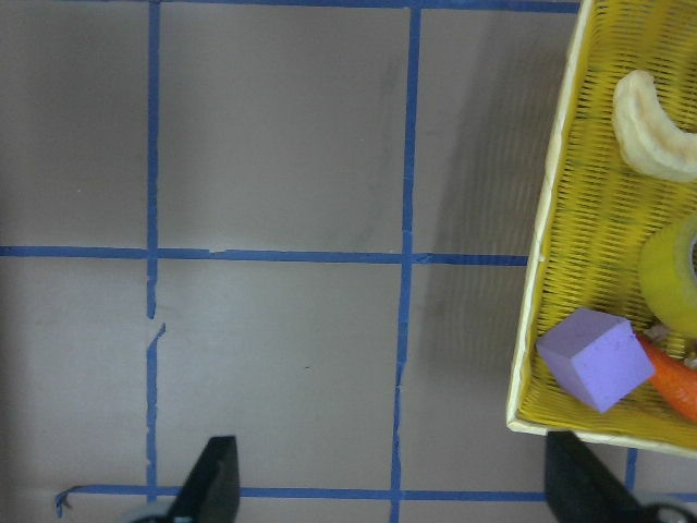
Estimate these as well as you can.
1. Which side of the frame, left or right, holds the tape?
right
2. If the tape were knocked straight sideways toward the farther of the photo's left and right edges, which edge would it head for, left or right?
left
